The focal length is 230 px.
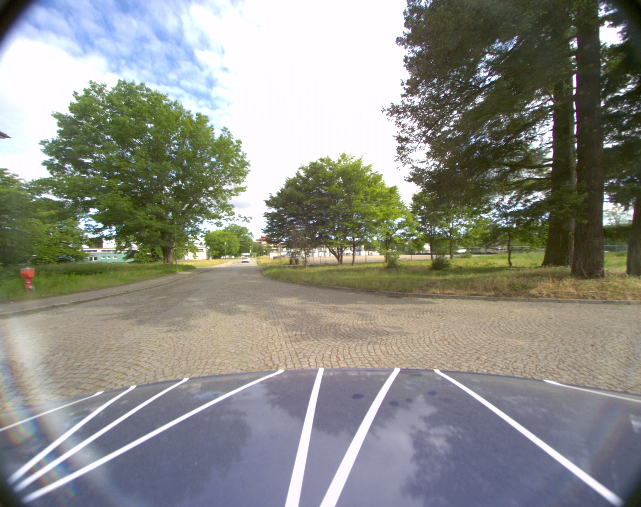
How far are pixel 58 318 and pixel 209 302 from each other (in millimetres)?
4141

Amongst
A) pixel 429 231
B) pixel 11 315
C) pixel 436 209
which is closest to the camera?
pixel 11 315

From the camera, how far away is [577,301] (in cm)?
706

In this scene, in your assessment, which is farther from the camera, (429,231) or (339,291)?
(429,231)

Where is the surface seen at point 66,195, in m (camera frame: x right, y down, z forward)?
(-20.83, -4.94, 18.33)

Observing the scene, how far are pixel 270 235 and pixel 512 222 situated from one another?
701 inches

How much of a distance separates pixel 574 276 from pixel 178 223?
27.0 meters

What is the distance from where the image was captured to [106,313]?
7141 mm

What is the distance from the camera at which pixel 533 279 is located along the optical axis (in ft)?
30.3

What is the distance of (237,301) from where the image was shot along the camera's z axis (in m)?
8.53

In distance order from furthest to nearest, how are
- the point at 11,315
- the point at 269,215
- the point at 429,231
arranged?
the point at 429,231 → the point at 269,215 → the point at 11,315

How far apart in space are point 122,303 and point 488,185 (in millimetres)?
17376

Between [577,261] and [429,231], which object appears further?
[429,231]

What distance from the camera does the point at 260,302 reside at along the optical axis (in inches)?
323

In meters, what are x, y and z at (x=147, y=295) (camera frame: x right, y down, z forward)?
(-8.08, 1.84, 10.42)

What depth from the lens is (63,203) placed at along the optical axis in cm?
1608

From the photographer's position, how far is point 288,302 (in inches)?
318

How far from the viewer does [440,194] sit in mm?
10797

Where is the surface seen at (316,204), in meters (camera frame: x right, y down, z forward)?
(-0.48, -4.69, 20.45)

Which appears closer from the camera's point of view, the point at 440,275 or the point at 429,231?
the point at 440,275

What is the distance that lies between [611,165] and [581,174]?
7.56ft

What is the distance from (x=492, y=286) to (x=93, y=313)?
13.6 m

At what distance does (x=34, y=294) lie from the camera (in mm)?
9422
